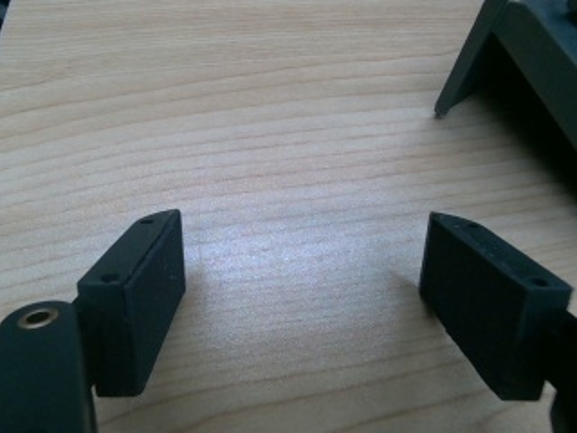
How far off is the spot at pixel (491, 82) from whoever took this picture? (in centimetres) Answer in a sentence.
Relative to the camera, the spot at pixel (491, 82) sits at a depth of 15.4 centimeters.
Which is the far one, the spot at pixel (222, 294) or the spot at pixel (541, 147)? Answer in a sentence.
Of the two, the spot at pixel (222, 294) and the spot at pixel (541, 147), the farther is the spot at pixel (541, 147).
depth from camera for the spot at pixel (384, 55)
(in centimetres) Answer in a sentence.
The camera sees the spot at pixel (384, 55) at a depth of 15.9 centimeters.
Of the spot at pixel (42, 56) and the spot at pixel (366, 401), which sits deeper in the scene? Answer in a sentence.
Comparing how far the spot at pixel (42, 56) and the spot at pixel (366, 401) are from the camera, the farther is the spot at pixel (42, 56).
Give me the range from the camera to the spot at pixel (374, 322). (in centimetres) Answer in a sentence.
The picture puts the spot at pixel (374, 322) at a depth of 10.8 centimeters.
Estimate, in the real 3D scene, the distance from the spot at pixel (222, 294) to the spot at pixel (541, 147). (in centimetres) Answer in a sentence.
As the crow flies, the spot at pixel (222, 294) to the spot at pixel (541, 147) is 12.2 centimeters.
